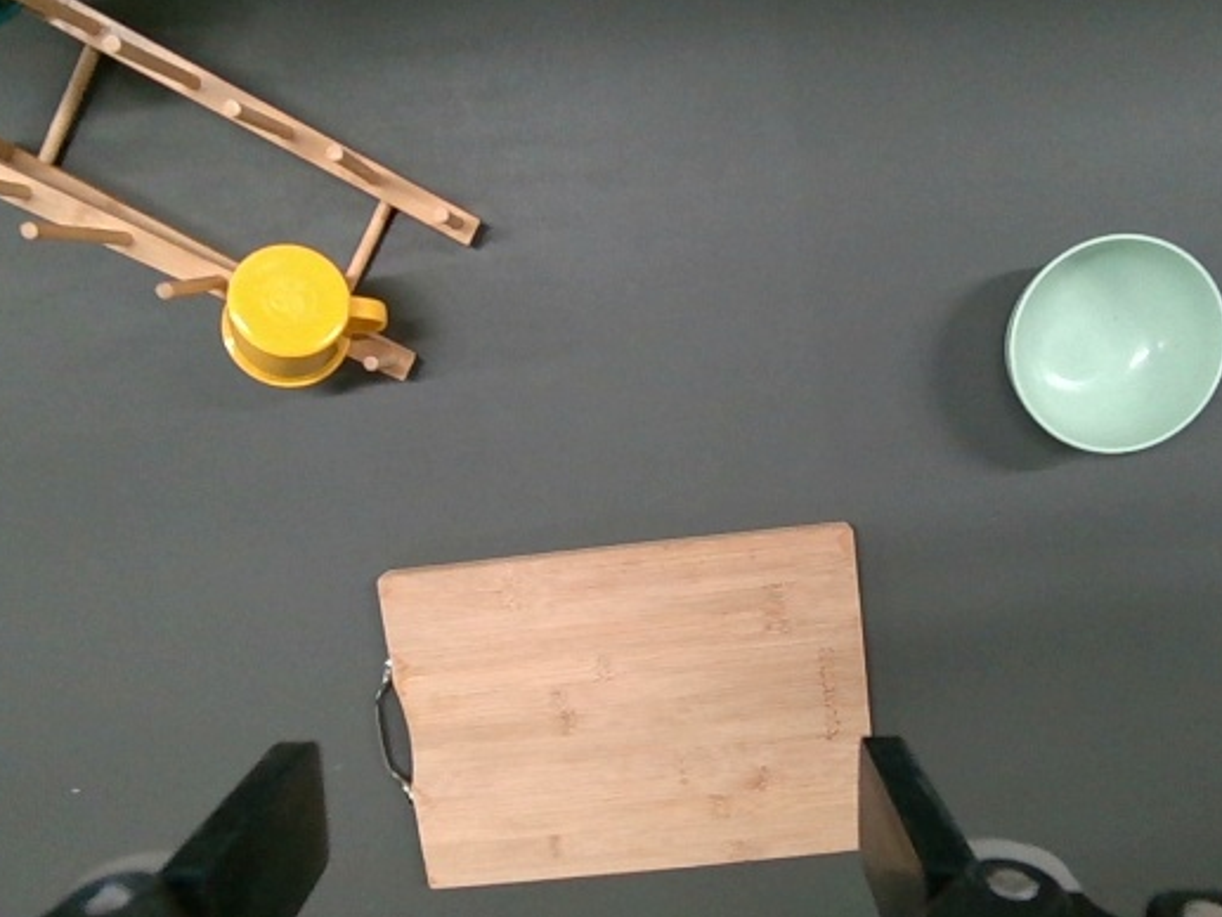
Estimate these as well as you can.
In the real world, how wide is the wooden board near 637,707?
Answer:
32.6 cm
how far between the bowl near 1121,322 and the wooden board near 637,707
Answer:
42.0 cm
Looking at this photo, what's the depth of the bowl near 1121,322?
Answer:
60.4 cm
